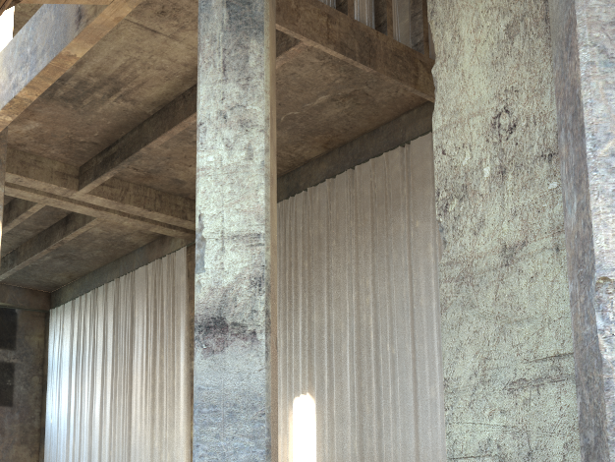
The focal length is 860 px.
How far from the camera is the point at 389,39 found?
570 inches

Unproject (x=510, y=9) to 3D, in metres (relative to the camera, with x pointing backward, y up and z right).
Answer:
(-3.74, 0.88, 0.82)

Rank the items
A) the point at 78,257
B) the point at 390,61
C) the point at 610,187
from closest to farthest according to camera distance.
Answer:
1. the point at 610,187
2. the point at 390,61
3. the point at 78,257

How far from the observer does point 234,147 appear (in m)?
3.89

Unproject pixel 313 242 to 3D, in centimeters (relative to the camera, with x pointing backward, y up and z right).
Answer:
(-1750, -24, 13)

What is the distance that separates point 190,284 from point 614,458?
63.3 feet

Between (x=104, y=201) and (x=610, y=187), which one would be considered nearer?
(x=610, y=187)

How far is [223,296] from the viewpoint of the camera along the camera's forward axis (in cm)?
366

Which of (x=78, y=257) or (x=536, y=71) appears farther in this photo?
(x=78, y=257)

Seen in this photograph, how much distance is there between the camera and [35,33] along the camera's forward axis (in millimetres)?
8047

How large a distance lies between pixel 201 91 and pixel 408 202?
12.0 m

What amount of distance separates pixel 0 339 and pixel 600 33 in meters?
25.9

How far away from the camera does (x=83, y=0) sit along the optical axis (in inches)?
271

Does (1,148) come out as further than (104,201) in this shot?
No

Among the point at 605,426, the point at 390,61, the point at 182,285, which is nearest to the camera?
the point at 605,426

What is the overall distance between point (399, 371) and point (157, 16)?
6.94 meters

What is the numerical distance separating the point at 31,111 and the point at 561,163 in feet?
48.8

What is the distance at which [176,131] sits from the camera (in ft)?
52.0

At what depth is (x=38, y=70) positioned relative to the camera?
7832 mm

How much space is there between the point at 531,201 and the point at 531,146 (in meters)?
0.22

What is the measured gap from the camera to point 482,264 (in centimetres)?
353

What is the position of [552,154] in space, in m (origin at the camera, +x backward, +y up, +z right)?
(-3.40, 0.28, 0.93)

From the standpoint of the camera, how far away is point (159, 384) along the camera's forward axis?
68.2 ft
